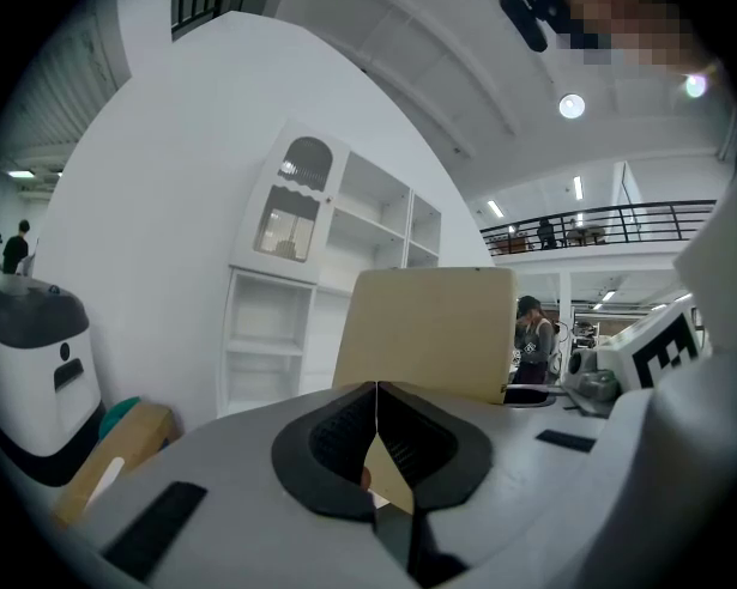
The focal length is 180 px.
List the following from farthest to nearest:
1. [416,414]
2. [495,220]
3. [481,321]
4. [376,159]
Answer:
[495,220] → [376,159] → [481,321] → [416,414]

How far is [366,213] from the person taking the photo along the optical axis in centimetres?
103.3

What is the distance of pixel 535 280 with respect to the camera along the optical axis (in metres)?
2.991

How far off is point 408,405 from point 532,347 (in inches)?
68.79

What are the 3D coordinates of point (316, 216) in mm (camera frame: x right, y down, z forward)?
(-190, -287, 620)

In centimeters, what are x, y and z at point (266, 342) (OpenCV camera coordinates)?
(-39.0, 18.5, 63.1)

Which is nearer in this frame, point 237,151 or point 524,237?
point 237,151

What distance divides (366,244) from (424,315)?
0.944 metres

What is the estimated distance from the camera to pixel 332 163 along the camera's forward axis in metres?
0.644

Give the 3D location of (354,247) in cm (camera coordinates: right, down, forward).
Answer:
(-8.2, -26.7, 99.5)

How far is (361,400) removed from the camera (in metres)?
0.091

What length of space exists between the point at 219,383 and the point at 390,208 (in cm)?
115.7

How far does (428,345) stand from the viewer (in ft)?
0.457

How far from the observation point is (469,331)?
12.8 cm

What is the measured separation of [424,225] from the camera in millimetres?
1109

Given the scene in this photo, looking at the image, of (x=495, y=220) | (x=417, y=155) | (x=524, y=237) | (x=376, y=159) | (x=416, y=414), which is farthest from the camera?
(x=495, y=220)

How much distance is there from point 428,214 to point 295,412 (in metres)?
1.231

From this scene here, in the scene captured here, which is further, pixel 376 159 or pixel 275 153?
pixel 376 159

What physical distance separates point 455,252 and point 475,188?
4.210 m

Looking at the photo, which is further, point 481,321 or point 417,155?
point 417,155

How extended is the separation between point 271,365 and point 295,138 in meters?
0.958

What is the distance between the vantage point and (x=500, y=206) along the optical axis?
4.419 meters

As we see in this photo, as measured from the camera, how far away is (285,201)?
56.2 cm
